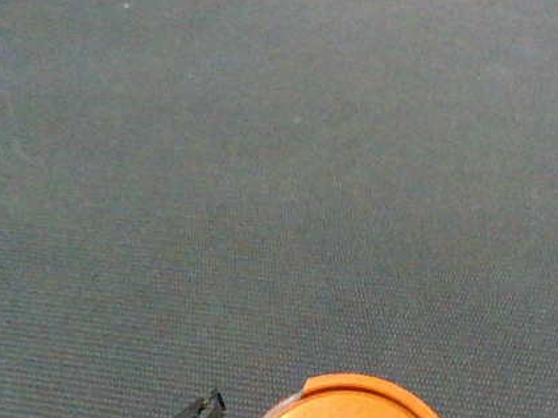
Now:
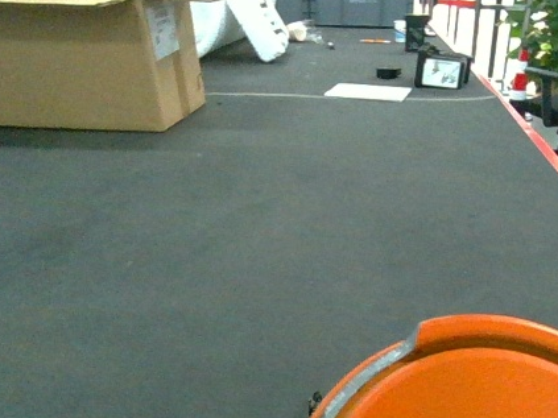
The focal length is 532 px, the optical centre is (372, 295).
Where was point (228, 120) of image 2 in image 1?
out of view
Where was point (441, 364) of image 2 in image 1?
moved
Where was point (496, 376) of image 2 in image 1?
moved
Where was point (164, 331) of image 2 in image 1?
[196, 119]
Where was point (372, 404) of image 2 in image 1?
moved
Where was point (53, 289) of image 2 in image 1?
[19, 31]
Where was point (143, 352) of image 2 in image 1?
[157, 157]
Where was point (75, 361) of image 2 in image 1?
[39, 165]
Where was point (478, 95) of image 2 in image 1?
out of view
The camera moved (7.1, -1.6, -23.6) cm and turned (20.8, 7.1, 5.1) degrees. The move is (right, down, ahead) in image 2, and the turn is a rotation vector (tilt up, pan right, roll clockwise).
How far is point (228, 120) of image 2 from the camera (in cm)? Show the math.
Match in image 1: out of view, so can't triangulate
Depth ≈ 117.4 cm
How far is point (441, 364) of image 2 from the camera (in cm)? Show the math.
Match in image 1: it moved, so can't triangulate
Depth ≈ 7.0 cm
